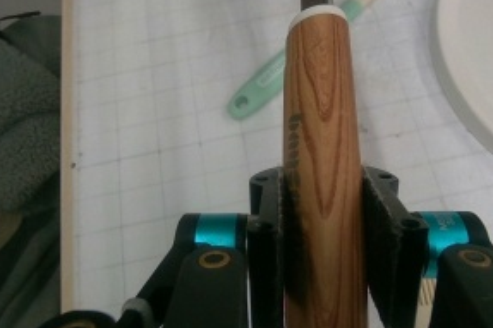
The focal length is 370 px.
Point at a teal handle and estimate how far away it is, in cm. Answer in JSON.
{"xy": [261, 86], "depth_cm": 21.0}
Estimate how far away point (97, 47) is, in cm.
23.8
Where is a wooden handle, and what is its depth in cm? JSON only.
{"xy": [323, 172], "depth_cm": 7.9}
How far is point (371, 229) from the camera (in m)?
0.08
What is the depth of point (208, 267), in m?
0.06
